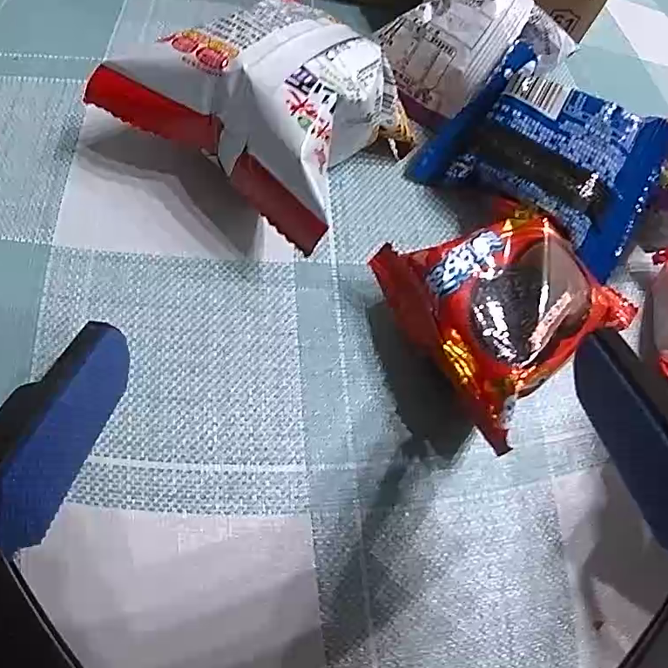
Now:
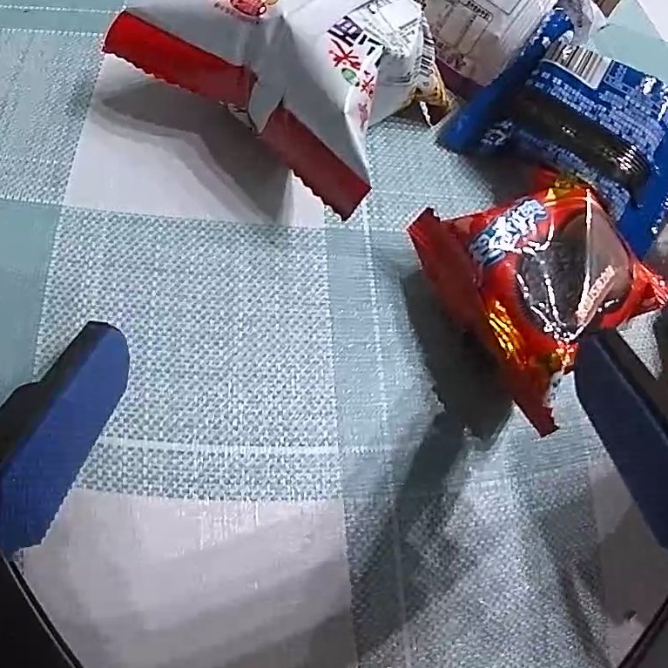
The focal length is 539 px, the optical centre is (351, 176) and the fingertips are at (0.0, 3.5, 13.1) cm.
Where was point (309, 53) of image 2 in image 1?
[268, 104]
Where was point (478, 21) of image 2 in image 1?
[442, 56]
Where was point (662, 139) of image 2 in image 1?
[623, 165]
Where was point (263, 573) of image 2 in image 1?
[239, 581]
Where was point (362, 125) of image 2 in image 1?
[321, 168]
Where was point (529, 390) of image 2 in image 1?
[486, 413]
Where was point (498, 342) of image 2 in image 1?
[454, 368]
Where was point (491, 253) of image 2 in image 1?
[446, 284]
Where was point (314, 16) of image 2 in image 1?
[273, 68]
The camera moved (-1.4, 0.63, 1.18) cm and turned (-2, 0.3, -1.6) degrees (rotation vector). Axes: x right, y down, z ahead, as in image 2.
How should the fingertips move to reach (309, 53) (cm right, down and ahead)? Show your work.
In image 1: (268, 104)
Lens distortion: small
Corrected for the turn = (268, 104) rotated by (2, -0.3, 1.6) degrees = (267, 82)
Shift in x = 267 - 309 = -42 px
Pixels from centre = 267 - 351 = -84 px
Depth = (focal length * move right - pixels from centre * move ahead) / shift = (539 * (-1.4) - (-84) * 1.18) / (-42) = (-754.6 - (-99.12)) / (-42) = -655.48 / (-42) = 15.6 cm
Right of the camera = (x - centre x) * depth / focal length = (309 - 351) * 15.6 / 539 = -1.2 cm
Down from the camera = (y - centre y) * depth / focal length = (53 - 176) * 15.6 / 539 = -3.6 cm
Offset = (right, down, depth) - fingertips = (-1.2, -3.6, 15.6) - (0.0, 3.5, 13.1) = (-1.2, -7.1, 2.5) cm
Between the fingers? no
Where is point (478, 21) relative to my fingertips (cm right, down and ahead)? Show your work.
In image 1: (442, 56)
Lens distortion: too large to triangulate
Depth by eye: about 22.6 cm
Right of the camera: about 5.6 cm
Down from the camera: about -6.8 cm
Offset = (right, down, depth) - fingertips = (5.6, -6.8, 22.6) - (0.0, 3.5, 13.1) = (5.6, -10.3, 9.5) cm
Between the fingers? no
